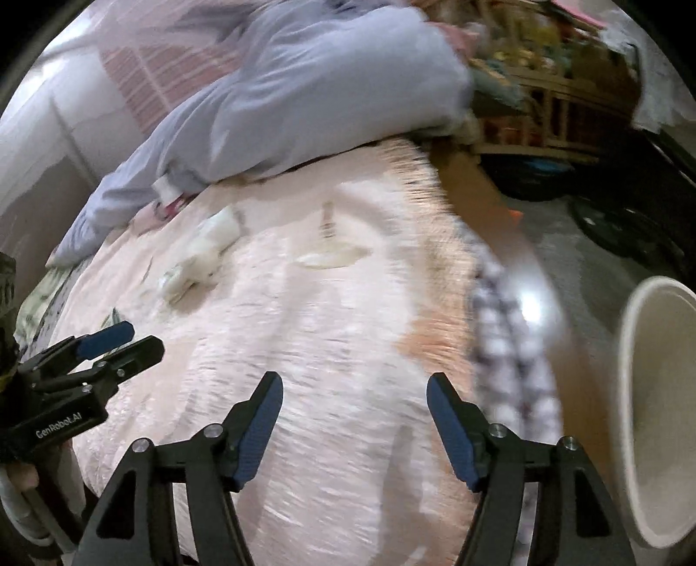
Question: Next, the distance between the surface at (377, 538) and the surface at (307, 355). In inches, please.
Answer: 5.1

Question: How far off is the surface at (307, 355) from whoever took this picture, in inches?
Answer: 7.2

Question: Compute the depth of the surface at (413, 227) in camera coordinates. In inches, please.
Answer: 8.6

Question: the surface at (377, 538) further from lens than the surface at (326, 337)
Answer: no

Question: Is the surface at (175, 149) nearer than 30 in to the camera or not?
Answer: yes

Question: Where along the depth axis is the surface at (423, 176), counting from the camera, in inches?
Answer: 10.0

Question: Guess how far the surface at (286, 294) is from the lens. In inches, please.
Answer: 9.3

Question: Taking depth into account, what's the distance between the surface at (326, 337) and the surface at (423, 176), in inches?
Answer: 7.8

